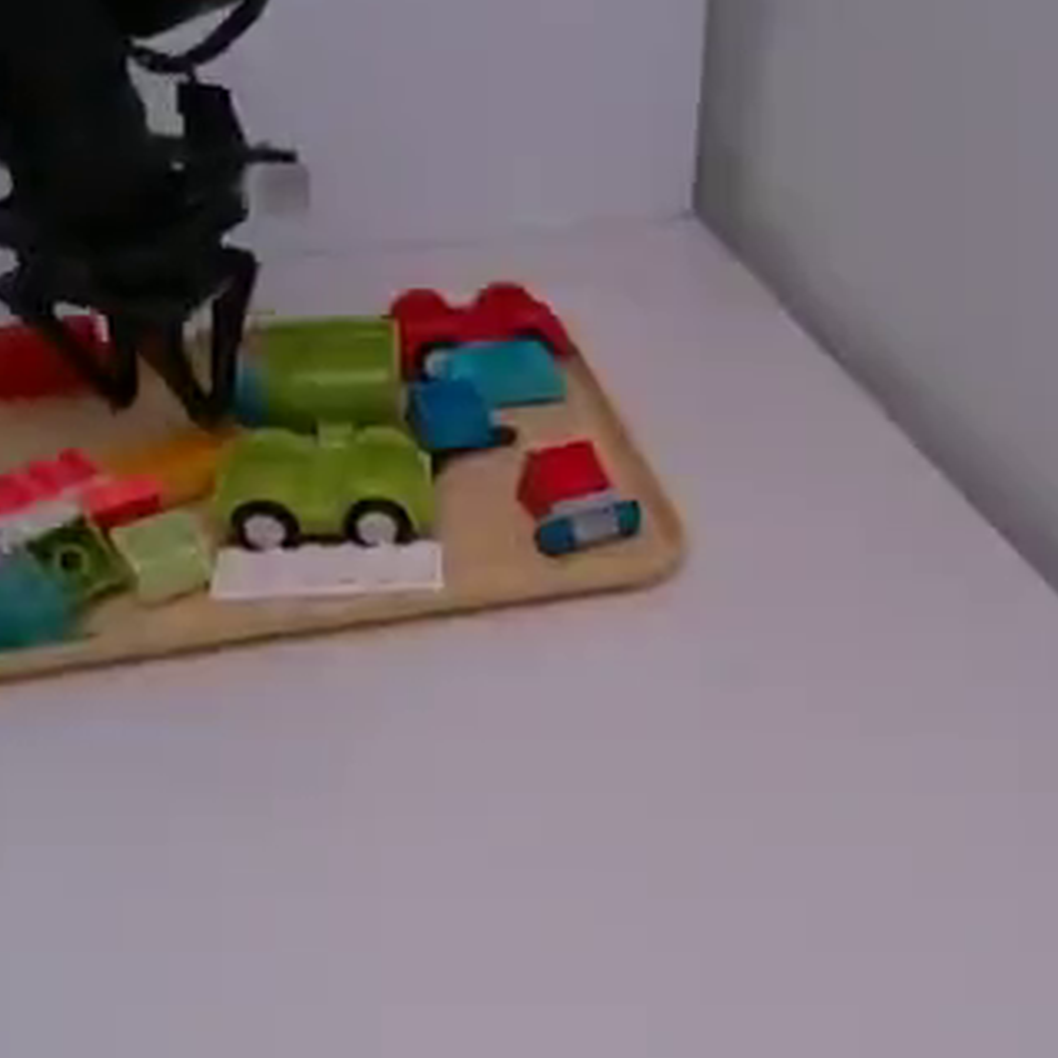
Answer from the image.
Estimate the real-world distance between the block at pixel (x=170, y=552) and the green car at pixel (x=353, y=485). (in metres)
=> About 0.083 metres.
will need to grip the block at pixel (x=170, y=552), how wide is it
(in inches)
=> Close to 1.3 inches.
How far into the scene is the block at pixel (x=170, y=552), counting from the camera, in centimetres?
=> Roughly 53.7 centimetres from the viewpoint.
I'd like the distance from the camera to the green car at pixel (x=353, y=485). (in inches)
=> It's about 22.5 inches away.
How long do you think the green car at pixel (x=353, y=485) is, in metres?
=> Around 0.093 metres long.
